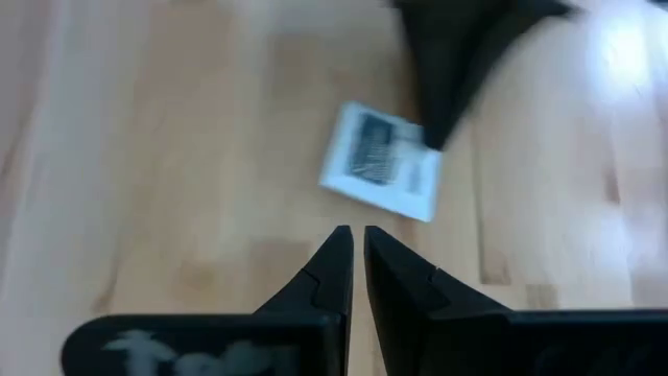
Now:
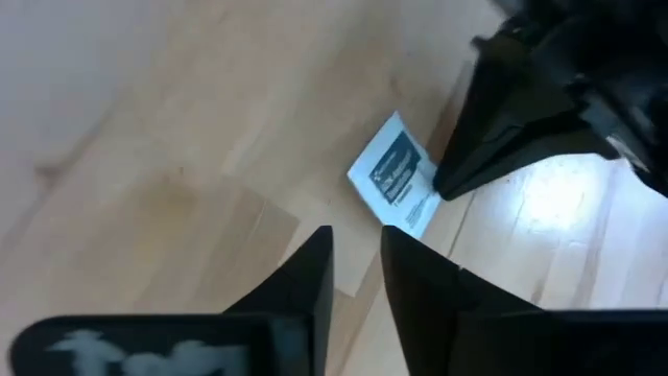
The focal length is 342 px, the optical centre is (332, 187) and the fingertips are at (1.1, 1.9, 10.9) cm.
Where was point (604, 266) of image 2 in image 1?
out of view
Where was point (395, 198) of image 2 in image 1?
[386, 177]
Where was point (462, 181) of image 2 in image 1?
[445, 122]
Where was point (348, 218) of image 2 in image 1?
[351, 218]
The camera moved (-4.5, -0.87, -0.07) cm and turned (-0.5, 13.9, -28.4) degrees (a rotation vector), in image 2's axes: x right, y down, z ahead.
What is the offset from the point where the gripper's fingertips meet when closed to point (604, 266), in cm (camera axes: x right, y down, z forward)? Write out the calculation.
Match in image 1: out of view, so can't triangulate
Depth by eye ~ 25.5 cm
Right of the camera ~ 20.6 cm
Down from the camera ~ 6.0 cm
Offset = (right, down, depth) - fingertips = (20.6, 6.0, 25.5) - (1.1, 1.9, 10.9) = (19.5, 4.1, 14.6) cm
Between the fingers? no
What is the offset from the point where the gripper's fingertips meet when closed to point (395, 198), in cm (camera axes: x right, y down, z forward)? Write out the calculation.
Match in image 1: (386, 177)
Lens distortion: small
Corrected for the turn = (386, 177) rotated by (0.5, -13.9, 28.4) degrees = (305, 181)
Parallax in x = 305 - 395 = -90 px
Pixels from centre = 305 - 332 = -27 px
Depth = (focal length * move right - pixels from centre * move ahead) / parallax = (342 * (-4.5) - (-27) * (-0.07)) / (-90) = (-1539 - 1.89) / (-90) = -1540.89 / (-90) = 17.1 cm
Right of the camera = (x - centre x) * depth / focal length = (395 - 332) * 17.1 / 342 = 3.2 cm
Down from the camera = (y - centre y) * depth / focal length = (198 - 187) * 17.1 / 342 = 0.6 cm
Offset = (right, down, depth) - fingertips = (3.2, 0.6, 17.1) - (1.1, 1.9, 10.9) = (2.1, -1.3, 6.2) cm
Between the fingers? no
